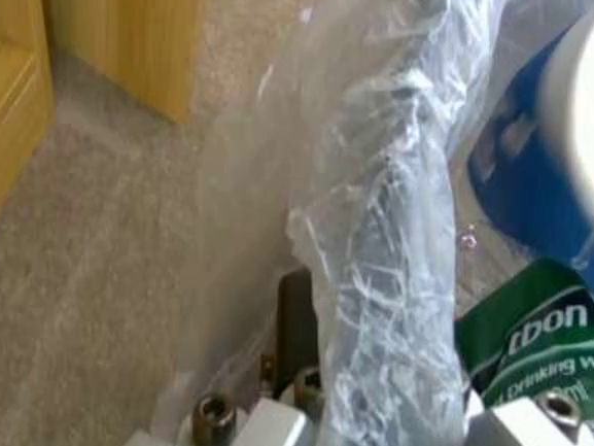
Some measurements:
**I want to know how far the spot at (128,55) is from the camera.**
It's 552 mm away.

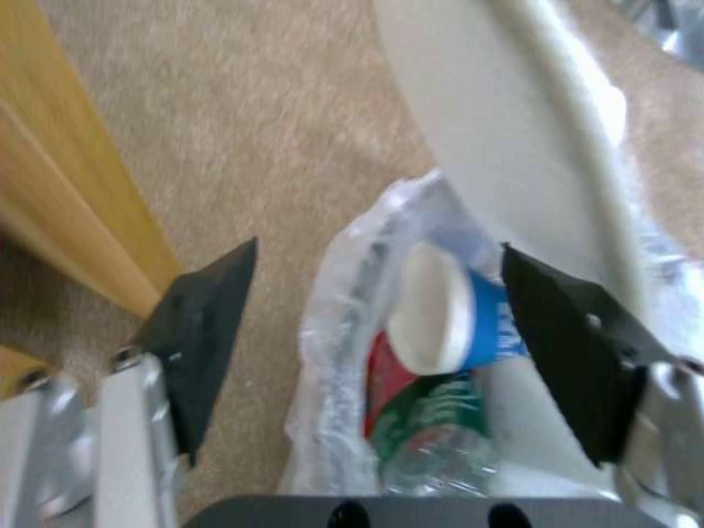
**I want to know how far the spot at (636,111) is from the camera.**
It's 661 mm away.

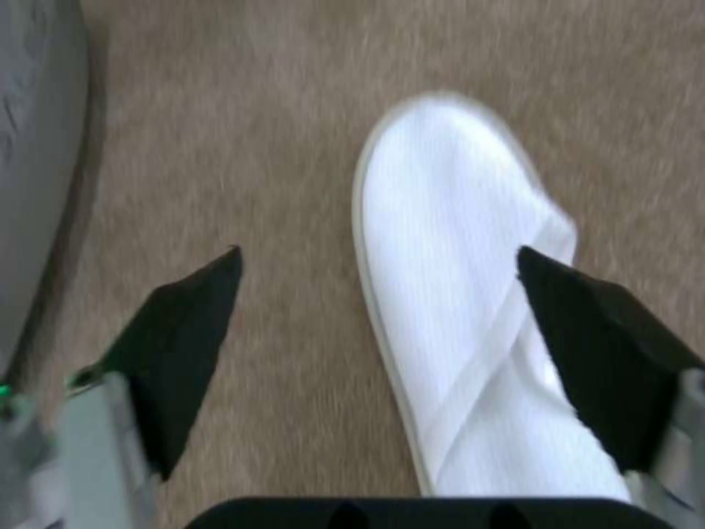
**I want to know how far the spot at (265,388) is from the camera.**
It's 223 mm away.

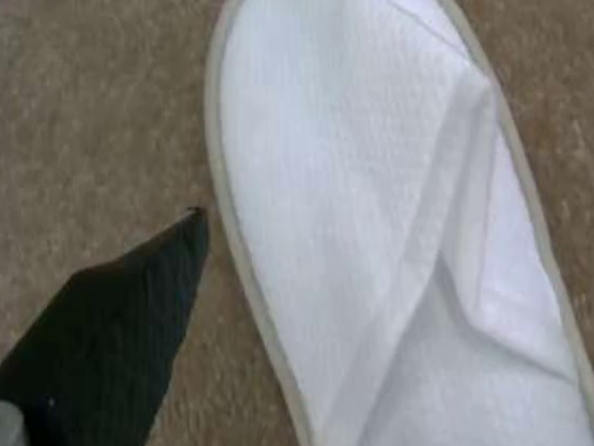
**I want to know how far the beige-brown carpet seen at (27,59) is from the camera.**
It's 277 mm away.

